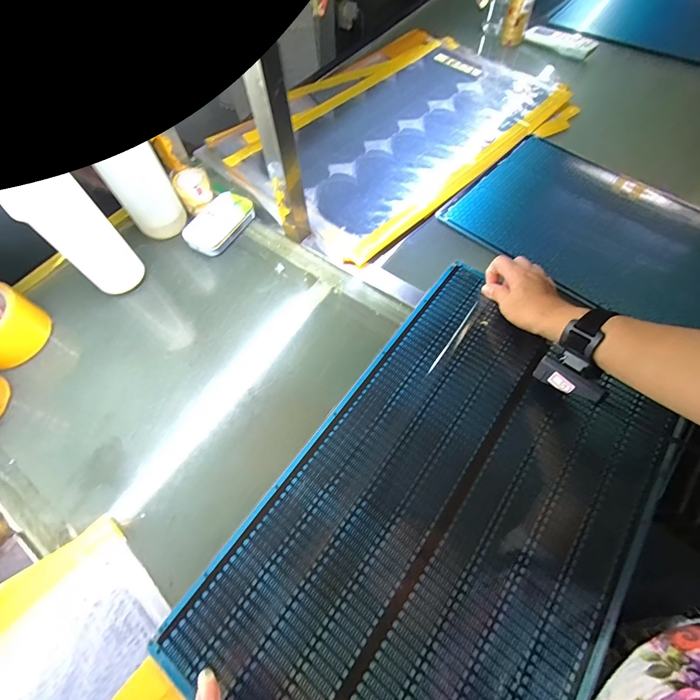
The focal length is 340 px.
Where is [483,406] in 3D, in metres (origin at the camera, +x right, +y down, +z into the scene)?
(0.157, 0.066, 0.403)

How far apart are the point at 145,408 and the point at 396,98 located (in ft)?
2.30

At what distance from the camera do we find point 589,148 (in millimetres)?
1081

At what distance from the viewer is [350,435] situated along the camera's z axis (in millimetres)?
391

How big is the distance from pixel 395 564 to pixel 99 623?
0.905 feet

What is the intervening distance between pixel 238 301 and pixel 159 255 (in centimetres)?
15.6

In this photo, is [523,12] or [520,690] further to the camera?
[523,12]

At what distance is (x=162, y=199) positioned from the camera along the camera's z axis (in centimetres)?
49.6

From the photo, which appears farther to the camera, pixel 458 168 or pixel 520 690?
pixel 458 168

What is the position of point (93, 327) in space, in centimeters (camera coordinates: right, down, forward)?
(-34.3, -3.1, 45.8)

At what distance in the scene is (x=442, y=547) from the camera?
0.34m

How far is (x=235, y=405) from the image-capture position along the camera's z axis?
411mm

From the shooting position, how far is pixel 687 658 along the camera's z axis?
265mm

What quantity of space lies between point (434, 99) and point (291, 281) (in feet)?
1.61

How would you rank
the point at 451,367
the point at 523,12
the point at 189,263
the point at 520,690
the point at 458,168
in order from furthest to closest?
the point at 523,12 > the point at 458,168 > the point at 189,263 > the point at 451,367 > the point at 520,690

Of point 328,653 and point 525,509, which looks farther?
point 525,509

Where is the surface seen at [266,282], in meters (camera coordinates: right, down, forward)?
(-0.119, -0.097, 0.492)

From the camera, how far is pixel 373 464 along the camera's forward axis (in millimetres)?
376

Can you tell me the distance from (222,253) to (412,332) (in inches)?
12.05

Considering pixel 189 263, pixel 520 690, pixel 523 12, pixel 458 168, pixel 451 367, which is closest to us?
pixel 520 690

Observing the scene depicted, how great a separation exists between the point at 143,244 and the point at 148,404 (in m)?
0.27

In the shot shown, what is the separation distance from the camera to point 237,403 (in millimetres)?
413

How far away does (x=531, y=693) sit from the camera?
0.956 ft
